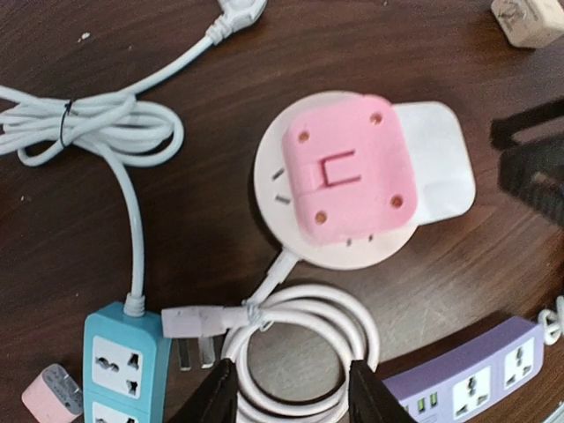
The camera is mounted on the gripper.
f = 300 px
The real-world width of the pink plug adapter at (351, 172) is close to 59 millimeters.
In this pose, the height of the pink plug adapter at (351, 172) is 62 millimeters.
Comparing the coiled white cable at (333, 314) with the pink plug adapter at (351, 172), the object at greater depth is the coiled white cable.
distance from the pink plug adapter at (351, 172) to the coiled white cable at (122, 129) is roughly 136 millimeters
